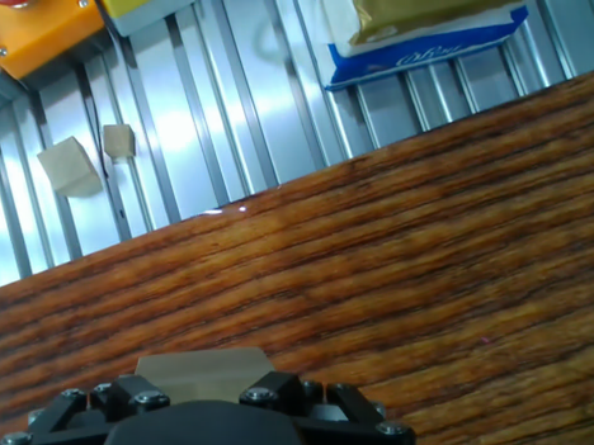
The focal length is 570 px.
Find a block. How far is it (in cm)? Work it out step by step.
Position in the image: (65, 160)
Edges: (57, 145), (83, 196)
Span in the image = sqrt((83 - 57)**2 + (196 - 145)**2) = 57 px
Physical span ~ 4.2 cm
Depth = focal length * physical span / span in the image = 570 * 4.2 / 57 = 42.0 cm
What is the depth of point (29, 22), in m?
0.391
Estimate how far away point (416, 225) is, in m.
0.429
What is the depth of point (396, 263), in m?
0.427
